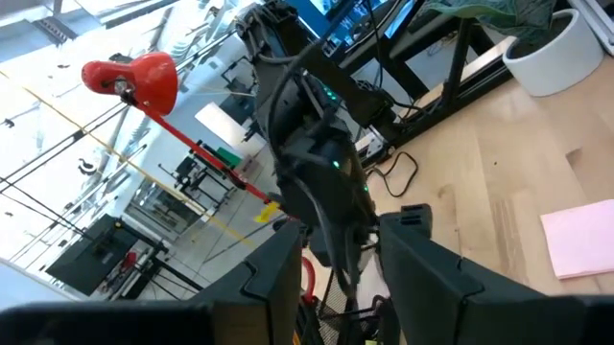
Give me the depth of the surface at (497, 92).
In this image, the depth of the surface at (497, 92) is roughly 56.3 centimetres.
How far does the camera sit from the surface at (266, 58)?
The surface at (266, 58) has a depth from the camera of 38.1 centimetres.
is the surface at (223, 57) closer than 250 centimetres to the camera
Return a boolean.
false
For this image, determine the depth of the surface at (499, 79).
The depth of the surface at (499, 79) is 56.8 centimetres.
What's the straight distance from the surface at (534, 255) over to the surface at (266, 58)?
The estimated distance from the surface at (266, 58) to the surface at (534, 255) is 37.0 centimetres.
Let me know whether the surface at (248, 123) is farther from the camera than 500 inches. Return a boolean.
false
